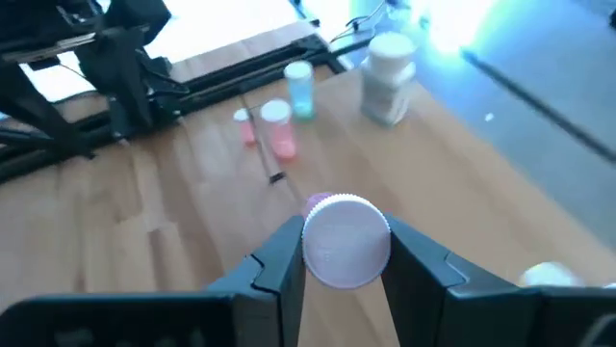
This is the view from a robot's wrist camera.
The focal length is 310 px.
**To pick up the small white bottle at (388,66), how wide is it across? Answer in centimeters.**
4.7 centimeters or so.

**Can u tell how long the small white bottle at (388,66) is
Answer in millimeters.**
Maybe 87 millimeters.

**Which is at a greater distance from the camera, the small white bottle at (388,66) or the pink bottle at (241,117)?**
the pink bottle

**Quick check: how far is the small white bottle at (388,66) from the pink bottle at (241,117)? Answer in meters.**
My estimate is 0.280 meters.

